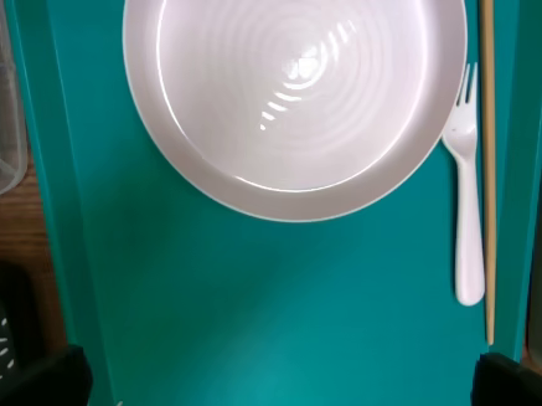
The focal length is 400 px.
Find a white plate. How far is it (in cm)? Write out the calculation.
Location: (294, 91)
Edge pixels: (138, 110), (450, 110)
Span in pixels = 450 - 138 = 312 px
Physical span ≈ 17.7 cm
Distance from the camera = focal length * physical span / span in pixels = 400 * 17.7 / 312 = 22.7 cm
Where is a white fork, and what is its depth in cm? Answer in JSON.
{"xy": [459, 137], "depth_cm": 25.1}
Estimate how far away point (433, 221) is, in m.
0.269
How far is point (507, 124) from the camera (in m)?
0.260
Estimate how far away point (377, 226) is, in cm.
26.6
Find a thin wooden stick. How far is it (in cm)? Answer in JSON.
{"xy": [486, 30], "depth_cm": 23.9}
